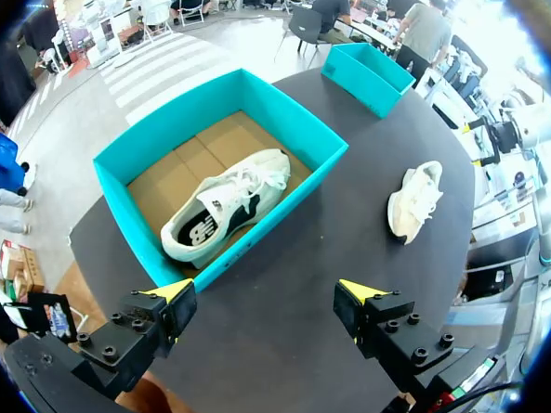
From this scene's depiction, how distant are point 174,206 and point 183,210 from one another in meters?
0.110

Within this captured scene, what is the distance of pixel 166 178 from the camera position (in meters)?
0.386

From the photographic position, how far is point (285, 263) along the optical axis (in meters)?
0.379

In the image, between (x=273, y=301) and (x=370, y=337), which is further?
(x=273, y=301)

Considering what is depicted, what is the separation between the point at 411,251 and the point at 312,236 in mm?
307

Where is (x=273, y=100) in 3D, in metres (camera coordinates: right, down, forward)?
(-0.002, -0.225, 0.375)

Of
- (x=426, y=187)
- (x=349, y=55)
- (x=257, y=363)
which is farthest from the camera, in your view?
(x=349, y=55)

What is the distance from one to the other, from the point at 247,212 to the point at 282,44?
2.995 m

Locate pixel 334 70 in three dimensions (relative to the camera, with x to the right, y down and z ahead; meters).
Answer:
(0.225, -0.510, 0.583)

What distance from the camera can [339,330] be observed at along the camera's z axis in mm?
347

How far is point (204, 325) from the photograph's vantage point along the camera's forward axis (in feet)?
1.015

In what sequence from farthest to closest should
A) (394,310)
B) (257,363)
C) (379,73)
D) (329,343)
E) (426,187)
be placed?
1. (379,73)
2. (426,187)
3. (329,343)
4. (257,363)
5. (394,310)

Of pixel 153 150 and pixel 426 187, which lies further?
pixel 426 187

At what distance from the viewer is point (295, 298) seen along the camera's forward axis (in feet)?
1.176

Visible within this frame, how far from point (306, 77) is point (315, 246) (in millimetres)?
593

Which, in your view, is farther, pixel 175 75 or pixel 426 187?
pixel 175 75

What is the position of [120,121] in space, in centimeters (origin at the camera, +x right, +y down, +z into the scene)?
(-145.3, -82.1, 129.5)

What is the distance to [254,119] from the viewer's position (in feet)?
1.544

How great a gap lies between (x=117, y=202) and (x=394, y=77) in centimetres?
114.5

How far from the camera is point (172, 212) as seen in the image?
36.6cm

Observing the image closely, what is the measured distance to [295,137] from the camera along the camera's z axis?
0.415 m

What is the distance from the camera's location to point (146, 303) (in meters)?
0.063

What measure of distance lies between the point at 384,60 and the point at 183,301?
3.644 feet
